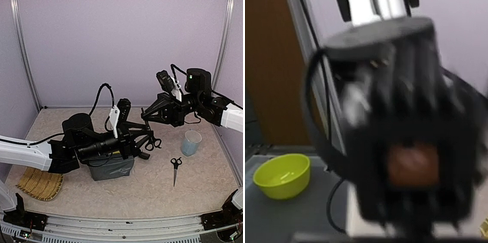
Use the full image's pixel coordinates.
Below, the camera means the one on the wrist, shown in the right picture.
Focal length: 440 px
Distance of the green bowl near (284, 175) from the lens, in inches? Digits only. 34.9
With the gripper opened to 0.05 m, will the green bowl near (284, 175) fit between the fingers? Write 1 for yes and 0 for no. 0
